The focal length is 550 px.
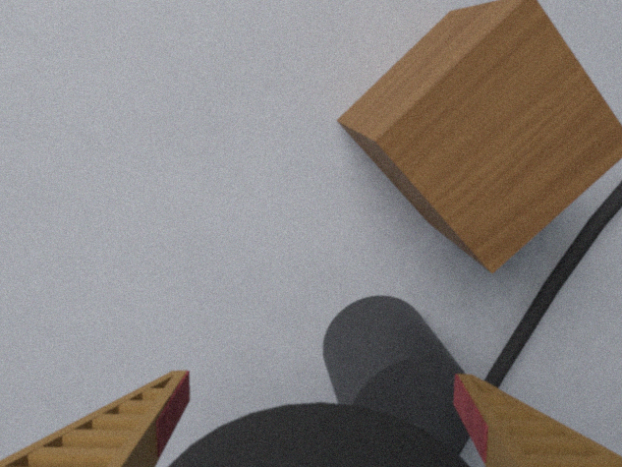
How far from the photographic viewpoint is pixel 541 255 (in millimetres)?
226

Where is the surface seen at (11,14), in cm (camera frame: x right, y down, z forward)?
(-9.4, -6.8, 17.3)

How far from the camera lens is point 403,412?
17.9cm

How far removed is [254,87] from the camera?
0.190 metres

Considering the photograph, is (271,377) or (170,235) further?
(271,377)

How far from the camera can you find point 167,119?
0.620 ft

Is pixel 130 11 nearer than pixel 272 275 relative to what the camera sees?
Yes

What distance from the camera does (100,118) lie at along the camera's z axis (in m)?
0.186

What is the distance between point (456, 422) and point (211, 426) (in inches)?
3.95

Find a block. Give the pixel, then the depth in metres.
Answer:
(488,127), 0.150 metres

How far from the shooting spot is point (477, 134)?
0.492 feet

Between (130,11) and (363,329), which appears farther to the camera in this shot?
(363,329)

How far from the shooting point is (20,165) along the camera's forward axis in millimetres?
186

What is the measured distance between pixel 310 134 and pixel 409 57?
0.043 metres

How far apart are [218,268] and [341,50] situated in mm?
90

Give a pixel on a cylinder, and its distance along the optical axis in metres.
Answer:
(394, 366), 0.174 metres

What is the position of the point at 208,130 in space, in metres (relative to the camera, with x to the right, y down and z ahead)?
(-0.035, -0.036, 0.192)

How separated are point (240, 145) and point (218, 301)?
0.060 metres

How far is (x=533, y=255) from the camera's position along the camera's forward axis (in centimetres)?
22.6
